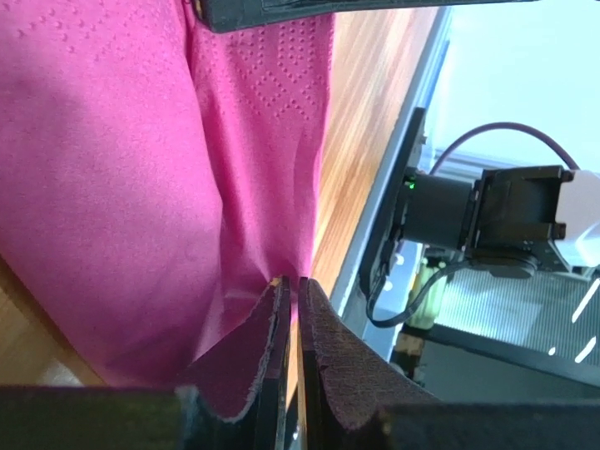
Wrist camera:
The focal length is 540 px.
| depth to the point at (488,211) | 44.0 centimeters |
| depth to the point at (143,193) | 9.5 centimeters |
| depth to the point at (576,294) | 455.0 centimeters |
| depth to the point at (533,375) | 414.5 centimeters |
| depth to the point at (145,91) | 9.0 centimeters |
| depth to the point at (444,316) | 453.5 centimeters |
